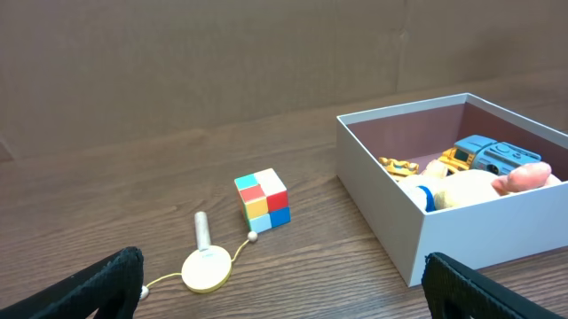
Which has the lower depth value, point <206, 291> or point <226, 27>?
point <206, 291>
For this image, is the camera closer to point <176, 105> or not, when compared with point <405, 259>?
nope
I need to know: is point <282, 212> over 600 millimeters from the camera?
nope
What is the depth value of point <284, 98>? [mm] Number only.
605
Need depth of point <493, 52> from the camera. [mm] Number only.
648
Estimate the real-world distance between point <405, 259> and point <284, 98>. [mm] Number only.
425
